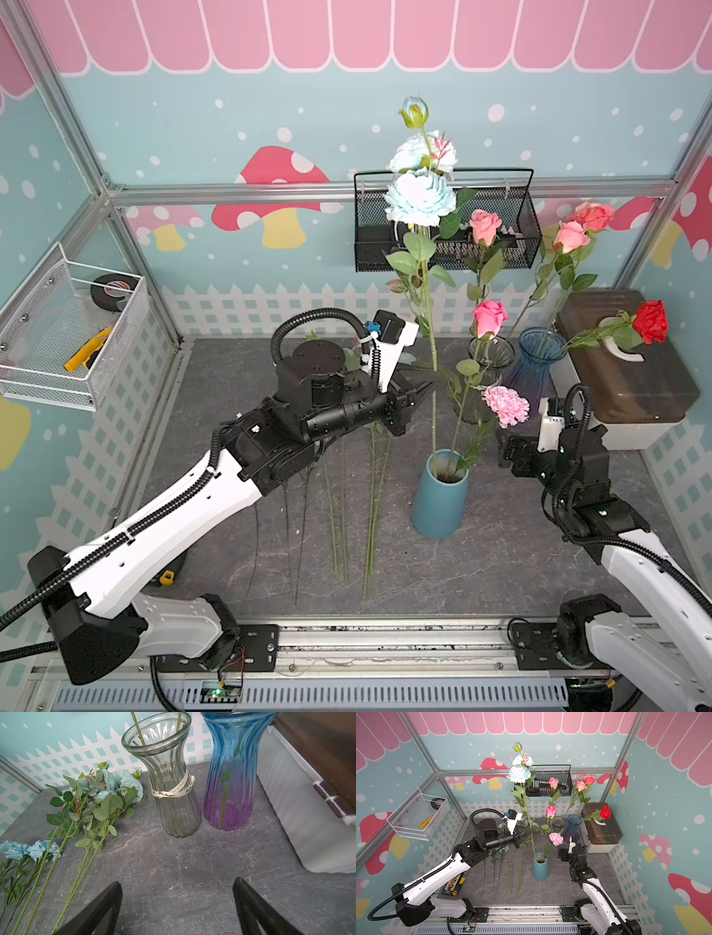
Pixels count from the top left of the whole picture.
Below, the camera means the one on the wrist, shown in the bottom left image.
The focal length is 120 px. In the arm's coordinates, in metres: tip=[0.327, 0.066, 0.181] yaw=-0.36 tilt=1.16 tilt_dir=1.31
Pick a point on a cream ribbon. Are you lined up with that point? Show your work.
Cream ribbon: pixel (173, 791)
Spot straight below the gripper: (196, 913)
Gap right in the image ≈ -0.010 m
Gap up in the image ≈ 0.149 m
Image right, in the arm's axes = (cos(yaw), sin(yaw)) = (cos(-0.36), sin(-0.36)) = (0.936, -0.352)
Image up, in the arm's axes = (-sin(yaw), cos(yaw)) = (0.352, 0.936)
Move = gap right × image right + gap up × image up = -0.010 × (0.936, -0.352) + 0.149 × (0.352, 0.936) = (0.043, 0.143) m
Goal = tip + move = (0.327, 0.066) + (0.043, 0.143) = (0.370, 0.209) m
Distance to move = √(0.043² + 0.143²) = 0.149 m
Lined up (within 0.02 m)? 0.149 ≥ 0.02, so no
